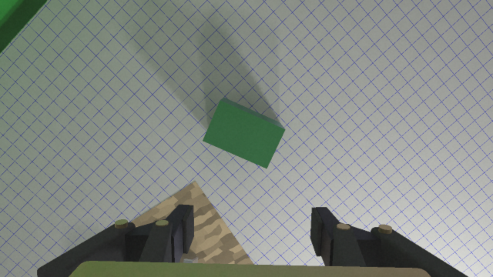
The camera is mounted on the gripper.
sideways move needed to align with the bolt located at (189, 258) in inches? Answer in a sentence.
It's 4.1 inches left.

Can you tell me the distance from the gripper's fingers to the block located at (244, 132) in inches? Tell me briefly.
About 11.6 inches.

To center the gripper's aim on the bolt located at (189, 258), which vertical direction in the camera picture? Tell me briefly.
Down, in the image.

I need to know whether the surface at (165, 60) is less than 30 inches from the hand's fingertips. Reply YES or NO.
YES

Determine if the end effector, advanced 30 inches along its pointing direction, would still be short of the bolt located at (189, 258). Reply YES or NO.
NO

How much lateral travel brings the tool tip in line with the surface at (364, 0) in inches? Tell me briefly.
6.4 inches right, roughly.

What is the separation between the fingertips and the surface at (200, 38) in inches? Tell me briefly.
About 15.5 inches.

